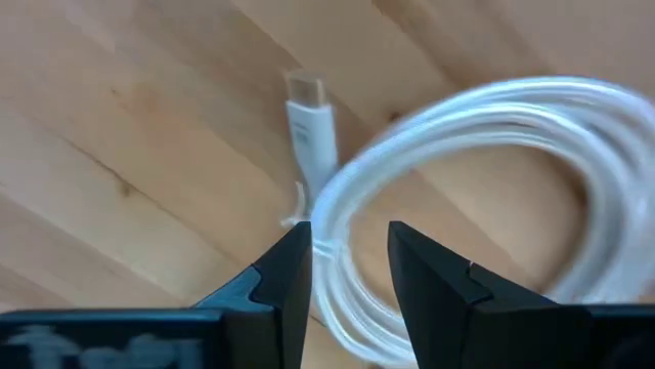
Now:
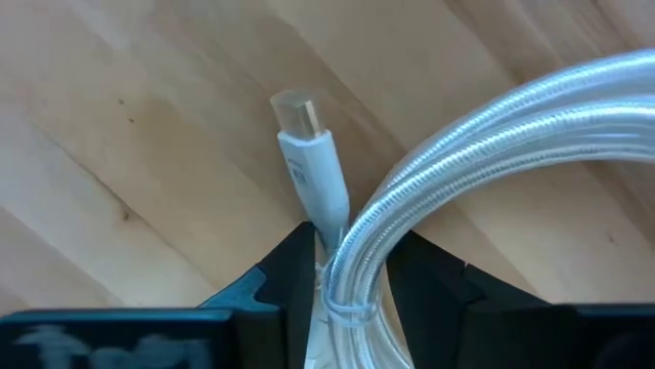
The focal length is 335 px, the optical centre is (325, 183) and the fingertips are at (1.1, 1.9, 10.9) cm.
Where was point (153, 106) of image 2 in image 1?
[142, 93]
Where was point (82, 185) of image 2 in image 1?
[83, 168]
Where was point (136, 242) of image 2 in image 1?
[137, 213]
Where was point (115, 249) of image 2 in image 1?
[118, 222]
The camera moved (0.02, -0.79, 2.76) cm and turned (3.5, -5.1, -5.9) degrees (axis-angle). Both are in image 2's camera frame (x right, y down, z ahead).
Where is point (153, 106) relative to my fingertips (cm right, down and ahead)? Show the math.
In image 1: (142, 93)
Lens distortion: small
Corrected for the turn = (142, 93) rotated by (-3.5, 5.1, 5.9) degrees = (190, 102)
Shift in x = 190 - 153 = 37 px
Pixels from centre = 190 - 325 = -135 px
Depth = (focal length × move right - pixels from centre × move ahead) / shift = (335 × 0.02 - (-135) × 2.76) / 37 = (6.7 - (-372.6)) / 37 = 379.3 / 37 = 10.3 cm
Right of the camera = (x - centre x) × depth / focal length = (153 - 325) × 10.3 / 335 = -5.3 cm
Down from the camera = (y - centre y) × depth / focal length = (106 - 183) × 10.3 / 335 = -2.4 cm
Offset = (right, down, depth) - fingertips = (-5.3, -2.4, 10.3) - (1.1, 1.9, 10.9) = (-6.4, -4.3, -0.6) cm
Would the fingertips close on that exact spot? no
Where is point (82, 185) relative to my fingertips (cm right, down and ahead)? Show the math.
In image 1: (83, 168)
Lens distortion: small
Corrected for the turn = (83, 168) rotated by (-3.5, 5.1, 5.9) degrees = (128, 167)
Shift in x = 128 - 82 = 46 px
Pixels from centre = 128 - 325 = -197 px
Depth = (focal length × move right - pixels from centre × move ahead) / shift = (335 × 0.02 - (-197) × 2.76) / 46 = (6.7 - (-543.72)) / 46 = 550.42 / 46 = 12.0 cm
Right of the camera = (x - centre x) × depth / focal length = (82 - 325) × 12.0 / 335 = -8.7 cm
Down from the camera = (y - centre y) × depth / focal length = (185 - 183) × 12.0 / 335 = 0.1 cm
Offset = (right, down, depth) - fingertips = (-8.7, 0.1, 12.0) - (1.1, 1.9, 10.9) = (-9.8, -1.8, 1.1) cm
Would the fingertips close on that exact spot? no
